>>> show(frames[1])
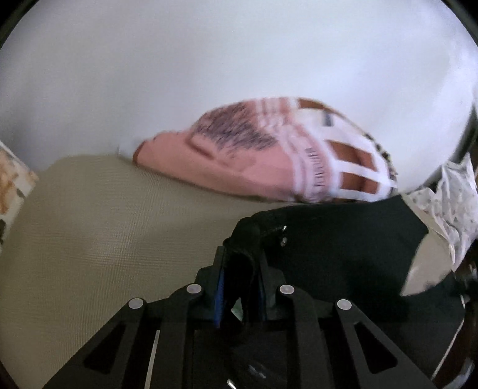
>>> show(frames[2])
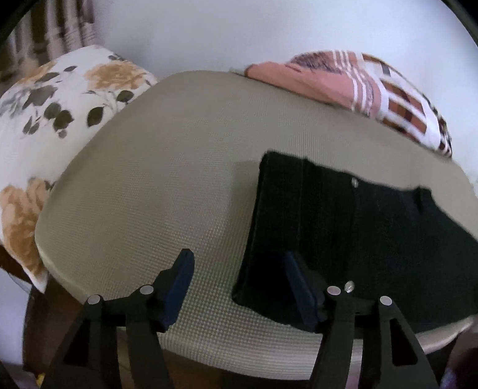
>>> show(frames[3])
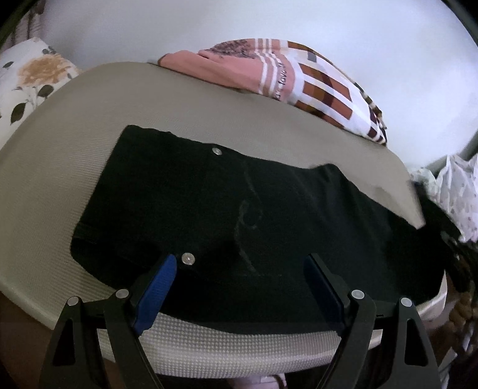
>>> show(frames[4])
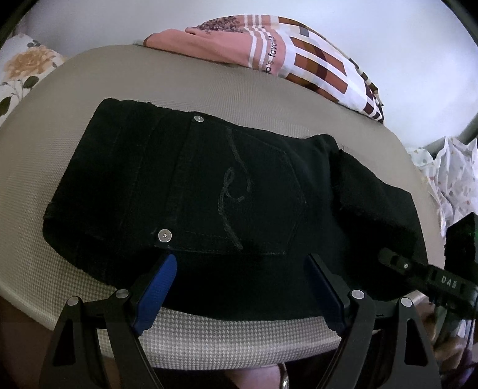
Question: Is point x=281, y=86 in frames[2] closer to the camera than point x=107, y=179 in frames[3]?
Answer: nope

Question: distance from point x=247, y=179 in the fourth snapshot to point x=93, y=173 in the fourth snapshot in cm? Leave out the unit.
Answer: 13.2

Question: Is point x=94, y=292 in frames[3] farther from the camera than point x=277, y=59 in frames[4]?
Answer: nope

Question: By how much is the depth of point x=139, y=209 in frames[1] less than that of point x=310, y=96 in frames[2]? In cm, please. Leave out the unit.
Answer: 14.8

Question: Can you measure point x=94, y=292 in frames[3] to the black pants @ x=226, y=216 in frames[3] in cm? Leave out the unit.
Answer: 14.7

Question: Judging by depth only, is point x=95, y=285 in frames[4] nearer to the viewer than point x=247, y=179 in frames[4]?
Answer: yep

